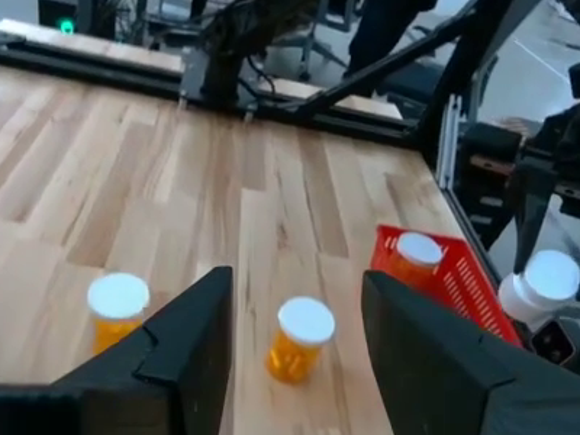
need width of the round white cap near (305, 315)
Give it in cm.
approx. 5 cm

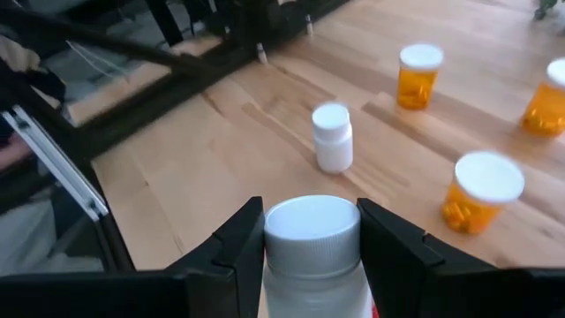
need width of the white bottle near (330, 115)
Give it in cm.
approx. 4 cm

